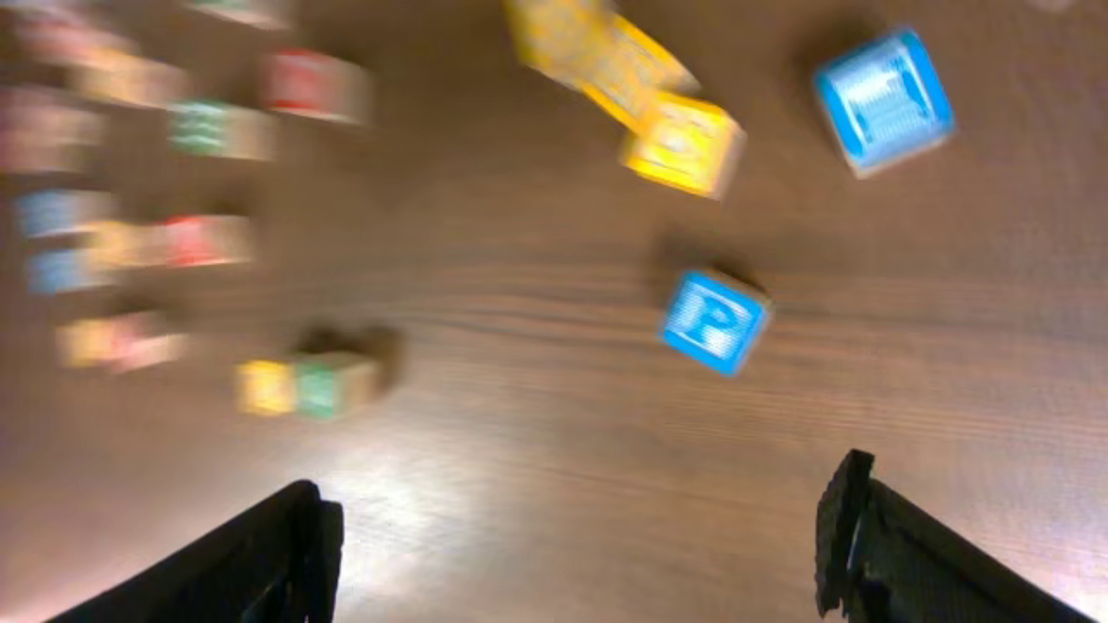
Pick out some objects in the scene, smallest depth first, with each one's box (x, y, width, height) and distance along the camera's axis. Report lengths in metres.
- blue cube: [815, 29, 139, 148], 0.183 m
- yellow cube: [625, 93, 119, 106], 0.215 m
- blue cube: [661, 272, 111, 104], 0.218 m
- yellow cube: [583, 16, 115, 117], 0.219 m
- yellow cube: [506, 0, 109, 90], 0.229 m
- red cube: [268, 48, 61, 68], 0.300 m
- green cube: [294, 353, 83, 66], 0.320 m
- green cube: [171, 100, 58, 56], 0.342 m
- yellow cube: [239, 360, 55, 57], 0.345 m
- red cube: [166, 216, 50, 51], 0.361 m
- yellow cube: [74, 47, 66, 55], 0.375 m
- yellow cube: [87, 220, 50, 52], 0.401 m
- yellow cube: [59, 320, 52, 47], 0.437 m
- blue cube: [16, 190, 64, 47], 0.437 m
- blue cube: [29, 249, 73, 45], 0.442 m

